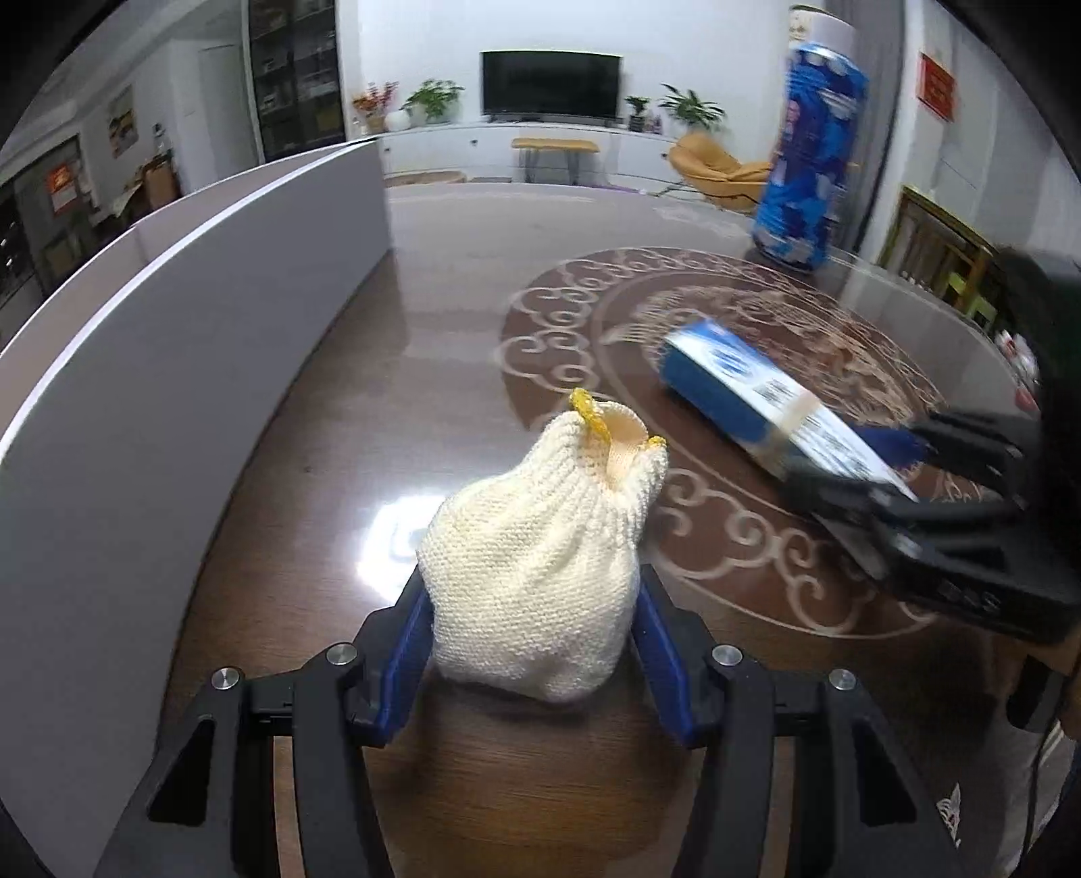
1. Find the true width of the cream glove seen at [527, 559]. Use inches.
2.3
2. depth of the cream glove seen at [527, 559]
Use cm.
10.4
